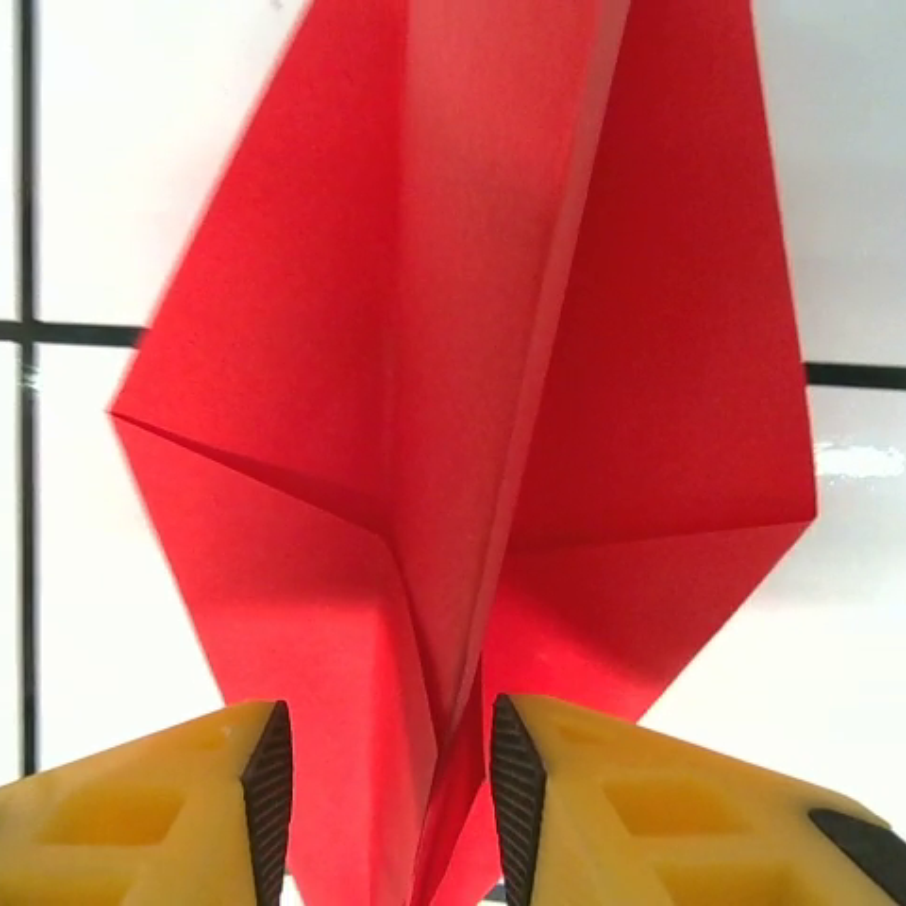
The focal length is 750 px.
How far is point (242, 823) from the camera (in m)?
0.068
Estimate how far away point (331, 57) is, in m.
0.116
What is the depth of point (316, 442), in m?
0.123
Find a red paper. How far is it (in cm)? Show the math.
Pixel: (389, 461)
Edge pixels: (140, 489), (803, 392)
Apparent size = √((803 - 140)² + (489 - 392)²) = 670 px
True size ≈ 10.7 cm
Distance from the camera = focal length · true size / apparent size = 750 · 10.7 / 670 = 12.0 cm
